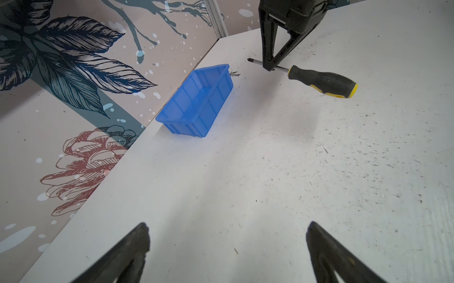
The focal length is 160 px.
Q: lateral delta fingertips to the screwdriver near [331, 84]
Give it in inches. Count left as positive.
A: -5.3
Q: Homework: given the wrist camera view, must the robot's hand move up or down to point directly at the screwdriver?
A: up
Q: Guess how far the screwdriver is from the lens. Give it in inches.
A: 7.8
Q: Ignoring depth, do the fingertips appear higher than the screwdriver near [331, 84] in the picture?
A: no
